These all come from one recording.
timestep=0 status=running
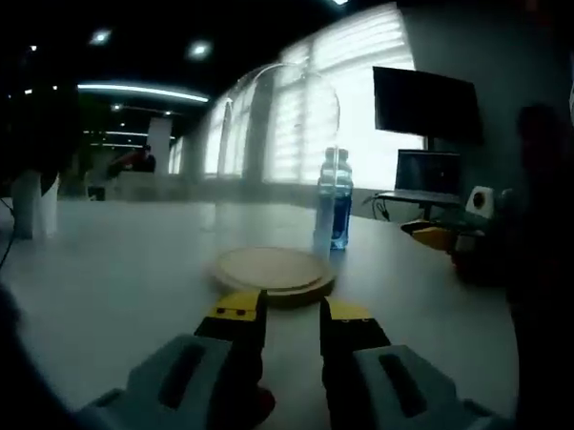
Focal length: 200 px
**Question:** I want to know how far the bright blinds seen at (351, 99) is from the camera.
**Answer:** Approximately 144.8 cm

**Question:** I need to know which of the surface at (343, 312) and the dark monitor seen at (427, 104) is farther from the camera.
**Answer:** The dark monitor seen at (427, 104)

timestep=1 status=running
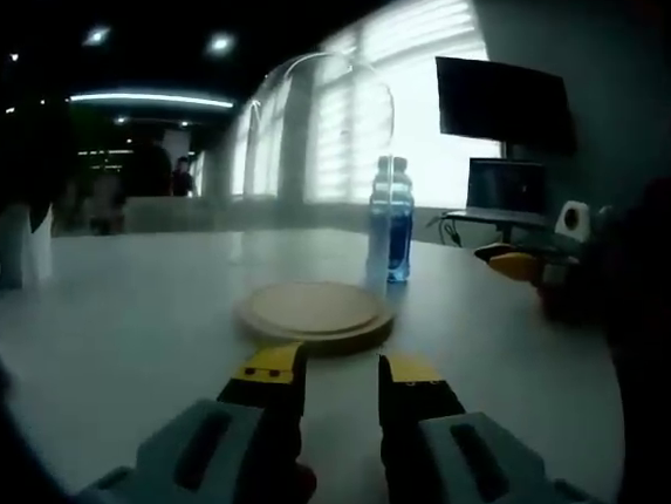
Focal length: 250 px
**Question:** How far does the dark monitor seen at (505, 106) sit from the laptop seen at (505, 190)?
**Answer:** Approximately 36.4 cm

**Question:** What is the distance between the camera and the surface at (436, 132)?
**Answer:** Approximately 131.5 cm

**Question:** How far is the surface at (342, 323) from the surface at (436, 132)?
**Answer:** Approximately 148.3 cm

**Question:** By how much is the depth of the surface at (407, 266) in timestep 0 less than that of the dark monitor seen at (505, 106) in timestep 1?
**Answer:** 38.4 cm

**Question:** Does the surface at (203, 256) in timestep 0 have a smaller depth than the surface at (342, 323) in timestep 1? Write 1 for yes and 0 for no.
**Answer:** 0

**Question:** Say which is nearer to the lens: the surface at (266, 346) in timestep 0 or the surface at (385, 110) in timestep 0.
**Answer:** The surface at (266, 346) in timestep 0

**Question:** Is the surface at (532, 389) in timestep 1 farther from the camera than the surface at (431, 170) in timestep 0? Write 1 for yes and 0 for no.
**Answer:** 0

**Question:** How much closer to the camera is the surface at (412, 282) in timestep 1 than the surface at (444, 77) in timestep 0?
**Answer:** 20.6 cm

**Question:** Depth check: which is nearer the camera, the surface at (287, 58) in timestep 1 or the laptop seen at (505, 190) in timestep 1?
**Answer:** The laptop seen at (505, 190) in timestep 1

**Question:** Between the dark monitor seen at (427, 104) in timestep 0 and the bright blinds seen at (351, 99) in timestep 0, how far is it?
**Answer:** Approximately 86.2 cm

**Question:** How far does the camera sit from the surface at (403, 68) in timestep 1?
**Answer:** Approximately 139.8 cm

